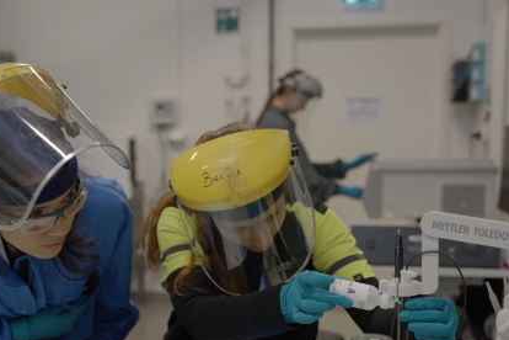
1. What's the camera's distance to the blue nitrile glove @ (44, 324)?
about 173.1 cm
